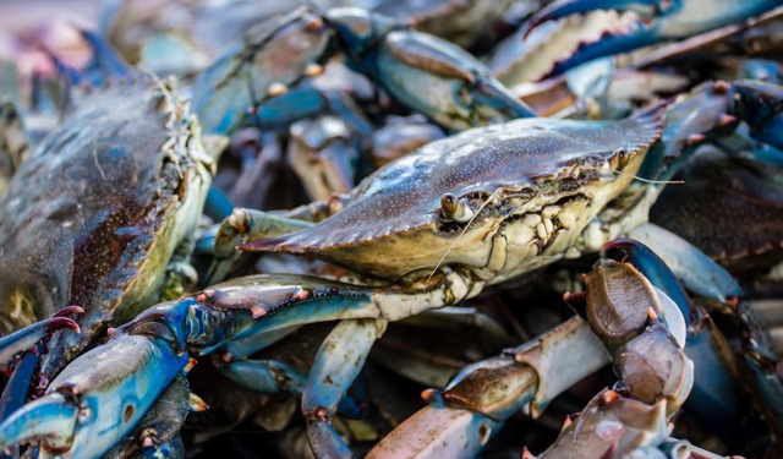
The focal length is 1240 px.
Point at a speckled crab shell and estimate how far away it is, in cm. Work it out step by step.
Location: (488, 187)
Opposite edges: (246, 246), (657, 136)
Span in the image = √((657 − 246)² + (246 − 136)²) = 425 px
True span ≈ 13.5 cm
Depth = focal length × true span / span in the image = 1240 × 13.5 / 425 = 39.4 cm
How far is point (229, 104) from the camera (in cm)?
49.2
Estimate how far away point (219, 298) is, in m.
0.388
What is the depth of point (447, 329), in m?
0.463
